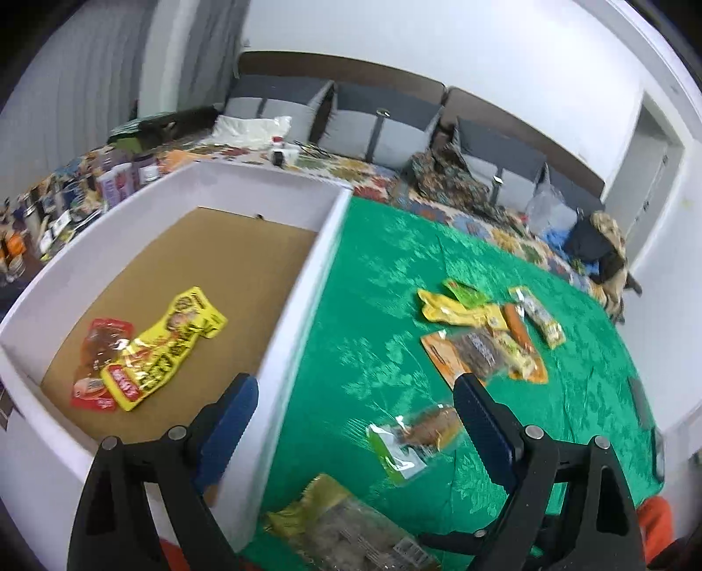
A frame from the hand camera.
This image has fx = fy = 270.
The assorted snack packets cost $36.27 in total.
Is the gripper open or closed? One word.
Open
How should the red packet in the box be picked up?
Grip it gently by its edge so the contents aren't crushed.
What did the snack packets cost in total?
The snack packets cost $36.27 in total.
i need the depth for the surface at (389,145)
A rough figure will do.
roughly 116 centimeters
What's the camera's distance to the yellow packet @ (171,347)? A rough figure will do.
roughly 23 centimeters
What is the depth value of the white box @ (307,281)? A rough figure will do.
roughly 23 centimeters
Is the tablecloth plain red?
No, the tablecloth is green with a paler pattern.
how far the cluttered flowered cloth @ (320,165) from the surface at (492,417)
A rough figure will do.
roughly 115 centimeters
